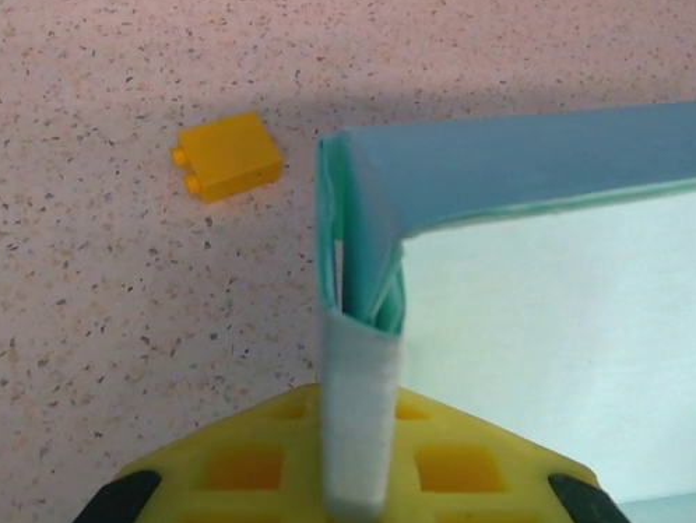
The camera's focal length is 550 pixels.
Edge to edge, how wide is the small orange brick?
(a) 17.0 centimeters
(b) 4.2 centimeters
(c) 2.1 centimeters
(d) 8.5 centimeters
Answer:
(b) 4.2 centimeters
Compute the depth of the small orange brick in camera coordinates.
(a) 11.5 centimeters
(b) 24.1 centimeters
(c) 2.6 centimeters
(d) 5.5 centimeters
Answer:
(b) 24.1 centimeters
